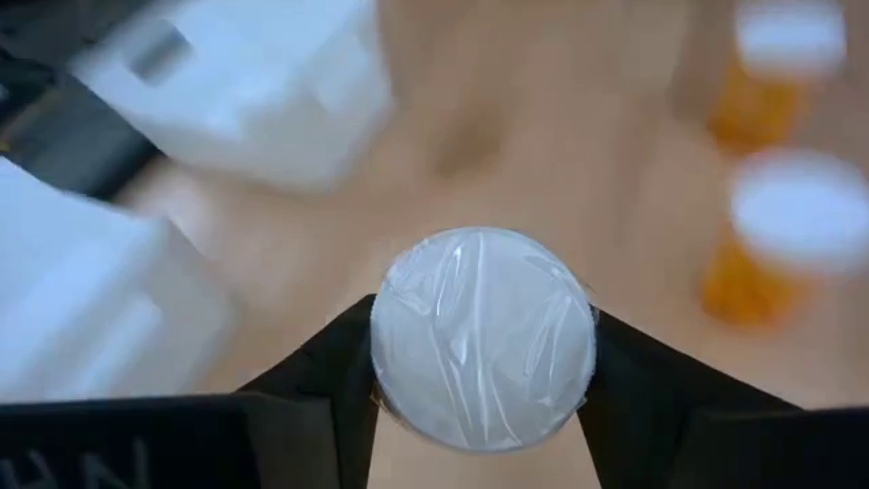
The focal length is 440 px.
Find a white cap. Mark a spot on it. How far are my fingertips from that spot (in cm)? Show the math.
Where the fingertips would meet: at (479, 326), depth ≈ 11.0 cm
White cap: at (484, 318), depth ≈ 8.8 cm
Ahead = object depth - fingertip depth = 8.8 - 11.0 = -2.2 cm
Right of the fingertips ≈ -0.1 cm
Down from the fingertips ≈ -0.5 cm
Total distance = √(ahead² + right² + down²) = √((-2.2)² + (-0.1)² + (-0.5)²) = 2.3 cm
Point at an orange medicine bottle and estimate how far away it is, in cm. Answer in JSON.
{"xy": [789, 53], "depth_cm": 21.8}
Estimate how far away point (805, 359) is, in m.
0.20
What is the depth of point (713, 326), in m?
0.21
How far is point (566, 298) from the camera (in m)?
0.09
